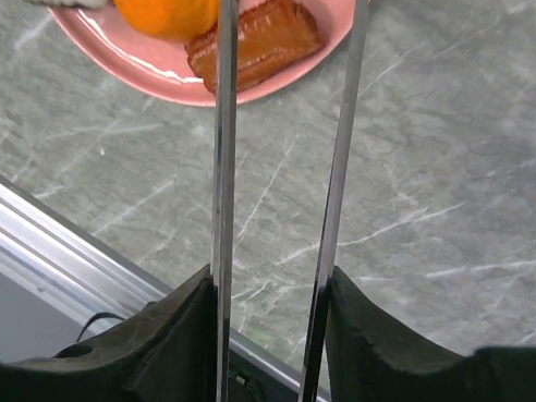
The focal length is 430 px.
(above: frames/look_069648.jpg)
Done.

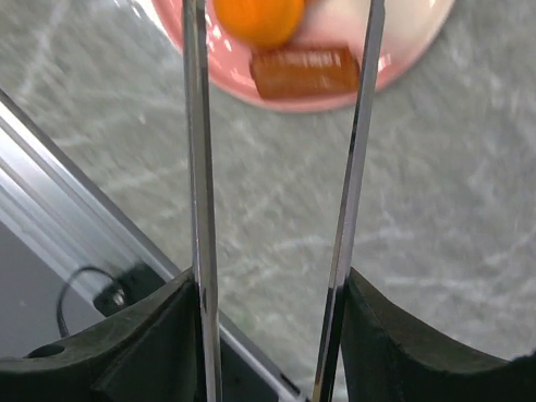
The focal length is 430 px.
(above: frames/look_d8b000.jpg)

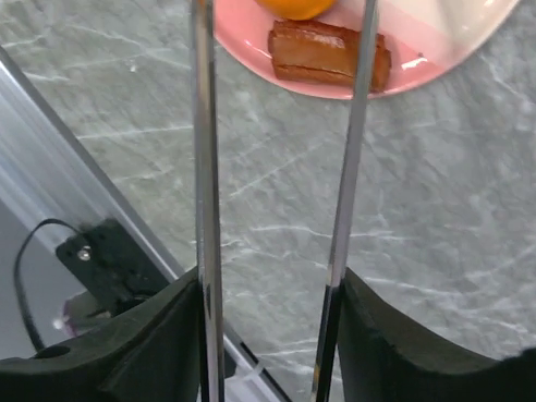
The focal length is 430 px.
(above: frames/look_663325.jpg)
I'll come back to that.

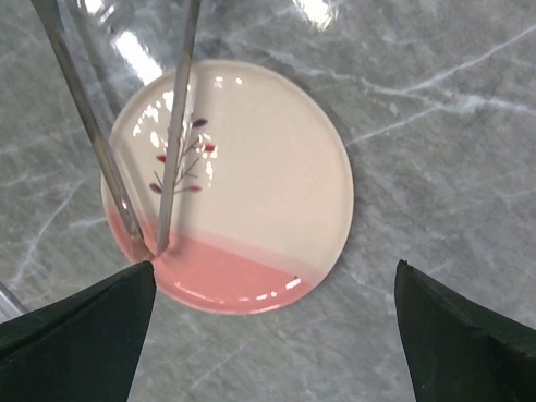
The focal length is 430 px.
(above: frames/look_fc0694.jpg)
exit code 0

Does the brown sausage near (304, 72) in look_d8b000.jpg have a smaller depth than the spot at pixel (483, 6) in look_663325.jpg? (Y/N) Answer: N.
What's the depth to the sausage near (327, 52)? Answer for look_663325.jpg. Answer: 25.5 centimetres.
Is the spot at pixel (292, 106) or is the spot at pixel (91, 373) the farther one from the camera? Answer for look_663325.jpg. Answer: The spot at pixel (292, 106).
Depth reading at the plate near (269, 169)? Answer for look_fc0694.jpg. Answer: 34.2 centimetres.
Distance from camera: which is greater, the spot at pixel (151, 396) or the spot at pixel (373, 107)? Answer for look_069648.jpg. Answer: The spot at pixel (373, 107).
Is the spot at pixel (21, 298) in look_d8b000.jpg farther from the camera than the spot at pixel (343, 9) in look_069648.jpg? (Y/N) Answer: Y.
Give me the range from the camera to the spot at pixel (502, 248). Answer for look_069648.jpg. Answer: 26.0 centimetres.
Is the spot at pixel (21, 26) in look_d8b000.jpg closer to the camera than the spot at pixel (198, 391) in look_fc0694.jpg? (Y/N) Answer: Y.
